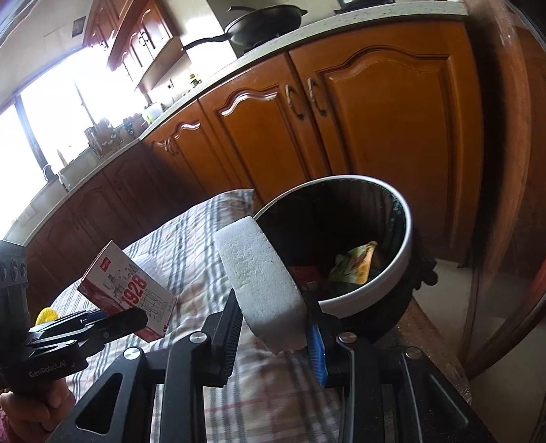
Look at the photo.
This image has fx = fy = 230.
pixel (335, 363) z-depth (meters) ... 0.067
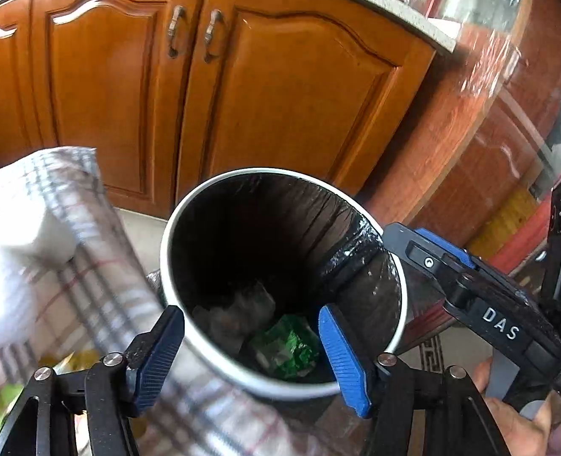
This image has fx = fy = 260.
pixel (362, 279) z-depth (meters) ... 0.261
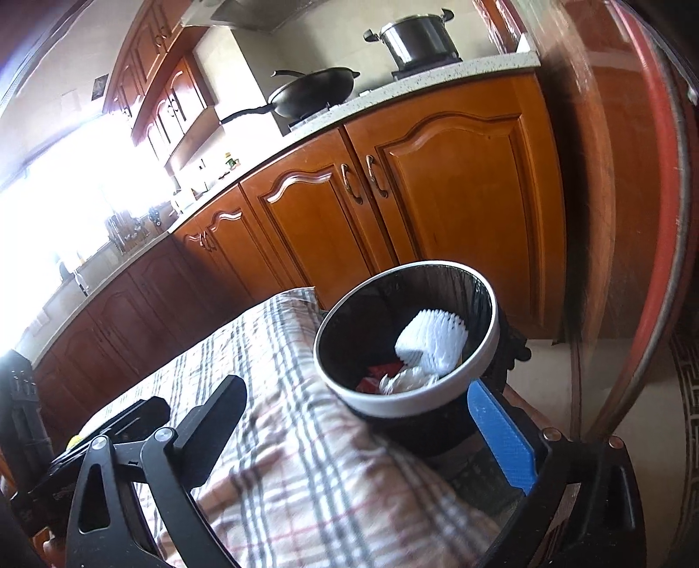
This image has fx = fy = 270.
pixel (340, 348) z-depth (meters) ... 0.331
